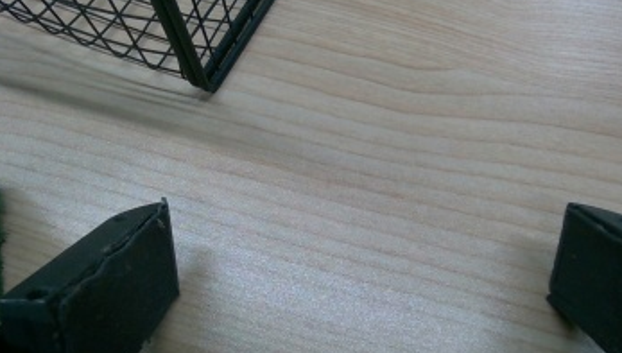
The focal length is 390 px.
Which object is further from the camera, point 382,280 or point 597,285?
point 382,280

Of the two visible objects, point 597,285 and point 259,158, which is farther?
point 259,158

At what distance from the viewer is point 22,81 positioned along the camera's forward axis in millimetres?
132

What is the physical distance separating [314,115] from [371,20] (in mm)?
46

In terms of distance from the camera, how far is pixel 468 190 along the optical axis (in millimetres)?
105

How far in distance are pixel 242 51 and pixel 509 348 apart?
0.384 ft

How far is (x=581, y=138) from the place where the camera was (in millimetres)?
111

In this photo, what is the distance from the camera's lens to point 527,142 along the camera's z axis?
0.365ft

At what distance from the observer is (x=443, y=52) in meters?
0.130

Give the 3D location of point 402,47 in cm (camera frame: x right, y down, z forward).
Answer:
(3.1, -4.4, 13.2)

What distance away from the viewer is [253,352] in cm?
8.8

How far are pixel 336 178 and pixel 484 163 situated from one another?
4.3cm

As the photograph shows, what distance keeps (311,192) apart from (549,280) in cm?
6.4

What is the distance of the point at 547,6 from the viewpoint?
0.456 ft

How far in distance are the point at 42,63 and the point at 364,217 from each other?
11.9 centimetres

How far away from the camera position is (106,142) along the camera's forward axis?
0.119m

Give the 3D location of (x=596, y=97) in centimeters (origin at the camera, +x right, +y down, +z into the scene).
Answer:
(8.9, -2.5, 11.8)

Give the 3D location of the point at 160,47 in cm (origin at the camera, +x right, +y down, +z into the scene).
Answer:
(-5.1, -4.4, 13.6)

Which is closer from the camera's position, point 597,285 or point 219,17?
point 597,285

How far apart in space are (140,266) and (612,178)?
0.121 m

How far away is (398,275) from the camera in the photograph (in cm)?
9.5

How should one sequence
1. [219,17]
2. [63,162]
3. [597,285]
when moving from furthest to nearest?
[219,17], [63,162], [597,285]

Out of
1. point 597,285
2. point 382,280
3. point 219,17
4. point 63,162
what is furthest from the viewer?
point 219,17
